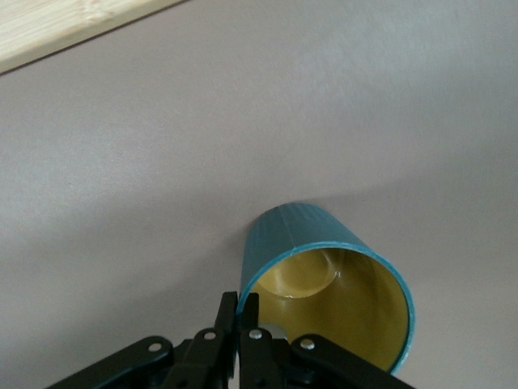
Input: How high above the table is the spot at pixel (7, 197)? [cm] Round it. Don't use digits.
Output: Zero centimetres
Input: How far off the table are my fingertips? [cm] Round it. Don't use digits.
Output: Seven centimetres
